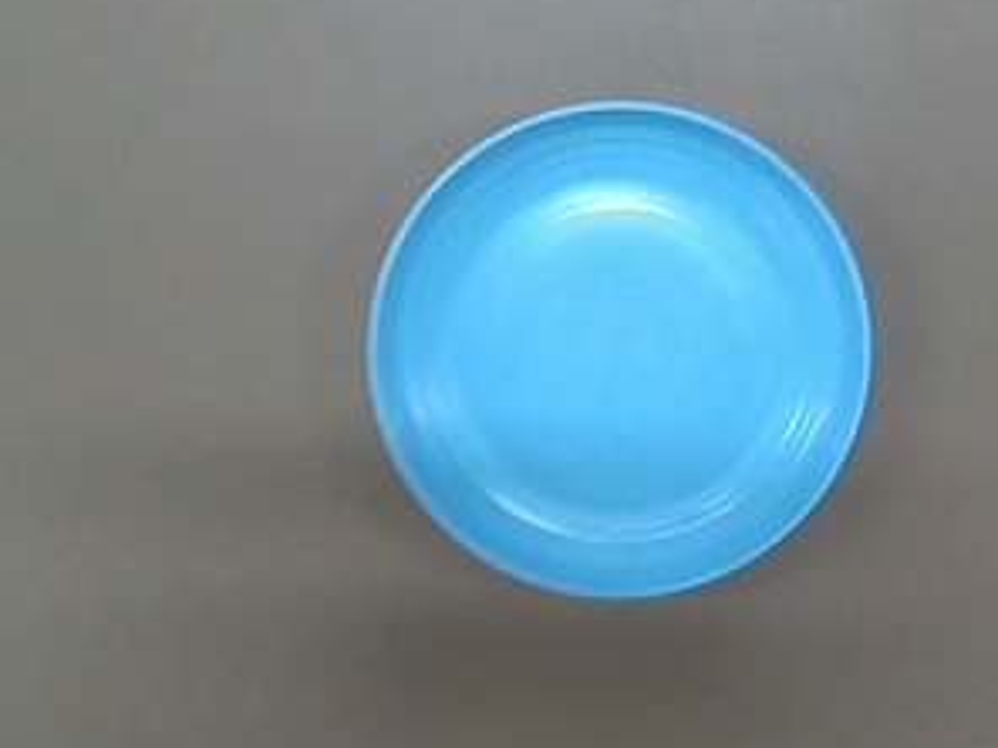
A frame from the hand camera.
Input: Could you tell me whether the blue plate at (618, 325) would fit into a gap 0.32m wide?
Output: Yes.
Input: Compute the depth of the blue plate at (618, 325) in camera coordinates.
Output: 21.0in.
